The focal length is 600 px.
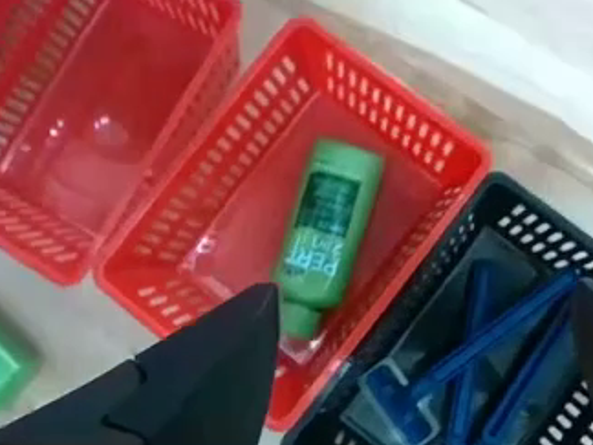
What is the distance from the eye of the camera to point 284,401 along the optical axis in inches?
10.74

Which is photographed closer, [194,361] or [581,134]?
[194,361]

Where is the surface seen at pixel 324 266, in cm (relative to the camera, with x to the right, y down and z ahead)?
(1.4, 2.1, 28.8)

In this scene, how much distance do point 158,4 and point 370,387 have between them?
232mm

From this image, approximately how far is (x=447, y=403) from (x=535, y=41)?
0.643 ft

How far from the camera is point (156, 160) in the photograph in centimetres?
28.2

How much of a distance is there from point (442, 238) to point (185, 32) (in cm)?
18.8

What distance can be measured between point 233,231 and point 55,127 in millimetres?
117

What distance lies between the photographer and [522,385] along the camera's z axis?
27.6 centimetres

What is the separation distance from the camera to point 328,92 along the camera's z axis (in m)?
0.316

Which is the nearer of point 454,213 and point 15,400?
point 454,213

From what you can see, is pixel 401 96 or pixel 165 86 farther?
pixel 165 86

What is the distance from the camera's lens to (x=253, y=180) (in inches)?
12.80

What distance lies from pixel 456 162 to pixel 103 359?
0.695ft

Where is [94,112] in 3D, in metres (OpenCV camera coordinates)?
(-0.110, -0.061, 0.347)

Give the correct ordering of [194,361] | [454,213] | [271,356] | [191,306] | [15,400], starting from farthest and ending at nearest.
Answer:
[15,400] > [191,306] > [454,213] > [271,356] > [194,361]

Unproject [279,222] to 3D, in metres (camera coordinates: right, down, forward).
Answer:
(-0.008, 0.000, 0.321)

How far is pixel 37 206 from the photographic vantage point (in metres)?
0.342

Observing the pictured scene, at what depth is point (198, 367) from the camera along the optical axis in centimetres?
7.5

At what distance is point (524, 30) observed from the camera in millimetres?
309

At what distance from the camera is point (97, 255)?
27.8 centimetres

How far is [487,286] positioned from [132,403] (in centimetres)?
24.9

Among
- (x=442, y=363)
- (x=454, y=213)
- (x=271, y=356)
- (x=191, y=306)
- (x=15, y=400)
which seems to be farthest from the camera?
(x=15, y=400)
